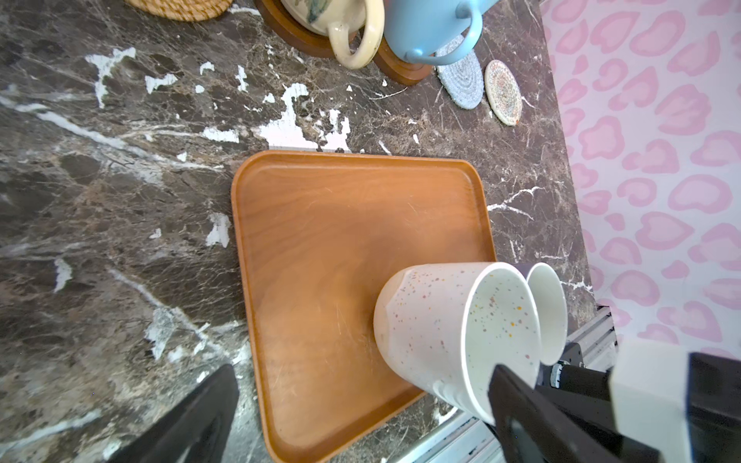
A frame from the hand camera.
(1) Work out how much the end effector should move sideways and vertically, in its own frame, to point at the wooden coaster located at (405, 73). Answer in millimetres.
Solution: The gripper should go 56 mm to the right and 106 mm up.
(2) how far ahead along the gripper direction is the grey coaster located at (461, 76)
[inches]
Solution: About 14.3 in, forward only.
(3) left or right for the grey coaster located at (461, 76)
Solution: Right, judging by the image.
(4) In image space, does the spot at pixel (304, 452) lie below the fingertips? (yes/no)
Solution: Yes.
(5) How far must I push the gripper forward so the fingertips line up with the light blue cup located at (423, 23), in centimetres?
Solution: Approximately 25.1 cm.
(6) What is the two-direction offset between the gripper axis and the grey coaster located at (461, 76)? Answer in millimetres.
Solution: The sideways and vertical offset from the gripper's axis to the grey coaster located at (461, 76) is 150 mm to the right and 107 mm up.
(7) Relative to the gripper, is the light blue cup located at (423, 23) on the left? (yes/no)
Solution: no
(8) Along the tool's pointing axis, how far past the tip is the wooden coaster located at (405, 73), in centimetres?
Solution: I'd say 28.5 cm.
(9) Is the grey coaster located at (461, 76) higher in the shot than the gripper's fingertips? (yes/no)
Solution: Yes.
